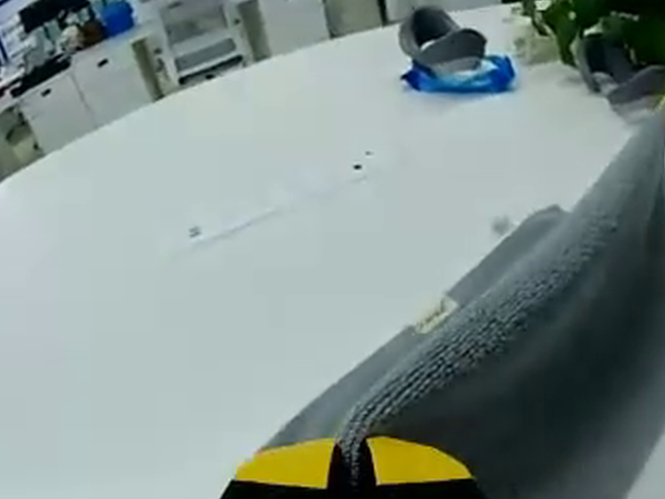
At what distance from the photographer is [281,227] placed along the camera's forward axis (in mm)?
437

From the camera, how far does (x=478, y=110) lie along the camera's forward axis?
55.7 centimetres

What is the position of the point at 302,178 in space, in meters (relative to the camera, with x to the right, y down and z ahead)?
(-0.036, -0.083, 0.501)

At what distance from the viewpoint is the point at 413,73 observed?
63.0 cm

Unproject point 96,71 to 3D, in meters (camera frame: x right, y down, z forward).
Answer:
(-1.423, -1.036, 2.109)

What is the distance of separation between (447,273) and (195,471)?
24.8 centimetres

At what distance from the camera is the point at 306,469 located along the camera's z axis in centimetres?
8.9

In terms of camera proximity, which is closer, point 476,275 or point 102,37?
point 476,275

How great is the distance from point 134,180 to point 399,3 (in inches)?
133.32

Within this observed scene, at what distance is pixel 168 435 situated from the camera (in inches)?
11.03

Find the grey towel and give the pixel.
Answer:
(544, 338)

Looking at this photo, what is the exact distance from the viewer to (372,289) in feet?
1.141

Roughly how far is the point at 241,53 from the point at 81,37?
1.547 metres

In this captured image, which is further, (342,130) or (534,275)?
(342,130)

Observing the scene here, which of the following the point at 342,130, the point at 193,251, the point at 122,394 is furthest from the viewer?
the point at 342,130

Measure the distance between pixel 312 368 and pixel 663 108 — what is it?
0.304 meters

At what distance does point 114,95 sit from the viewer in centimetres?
222.4

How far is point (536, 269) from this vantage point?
5.58 inches
